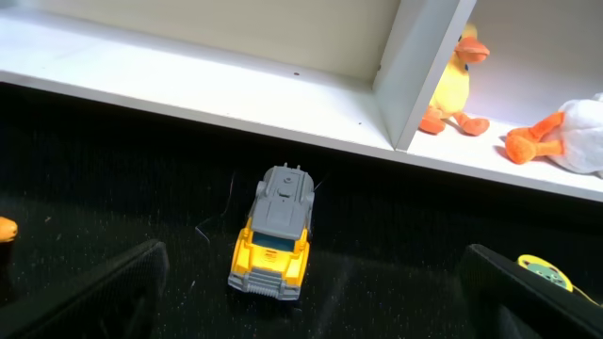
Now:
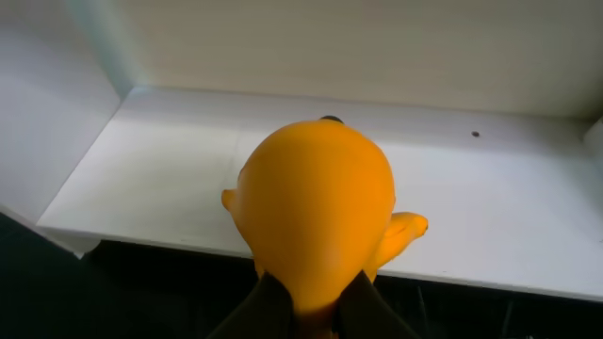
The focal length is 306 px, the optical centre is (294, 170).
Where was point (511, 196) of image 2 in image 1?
[304, 97]
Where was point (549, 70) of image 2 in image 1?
[341, 33]
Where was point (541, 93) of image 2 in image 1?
[342, 54]
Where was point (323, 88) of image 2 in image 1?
[188, 31]
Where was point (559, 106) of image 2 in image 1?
[357, 69]
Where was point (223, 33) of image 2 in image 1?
out of view
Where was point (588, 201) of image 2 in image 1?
[357, 107]
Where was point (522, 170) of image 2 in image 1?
[319, 90]
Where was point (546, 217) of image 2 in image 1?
[324, 108]
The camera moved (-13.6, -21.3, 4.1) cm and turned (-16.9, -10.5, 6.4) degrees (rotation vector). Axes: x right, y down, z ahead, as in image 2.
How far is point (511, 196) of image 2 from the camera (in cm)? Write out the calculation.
Match in image 1: (304, 97)
Lens distortion: small
Without the rotation = (304, 97) rotated by (16.9, 10.5, -6.4) degrees = (351, -16)
Disparity in y = -16 - 196 = -212 px
Pixels from centre = -16 - 170 = -186 px
Depth = (focal length * move down - pixels from centre * move ahead) / disparity = (306 * (-21.3) - (-186) * 4.1) / (-212) = (-6517.8 - (-762.6)) / (-212) = -5755.2 / (-212) = 27.1 cm
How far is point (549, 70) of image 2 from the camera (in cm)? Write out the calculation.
Match in image 1: (341, 33)
Lens distortion: small
Without the rotation = (341, 33) rotated by (16.9, 10.5, -6.4) degrees = (392, -117)
Disparity in y = -117 - 70 = -187 px
Pixels from centre = -117 - 170 = -287 px
Depth = (focal length * move down - pixels from centre * move ahead) / disparity = (306 * (-21.3) - (-287) * 4.1) / (-187) = (-6517.8 - (-1176.7)) / (-187) = -5341.1 / (-187) = 28.6 cm
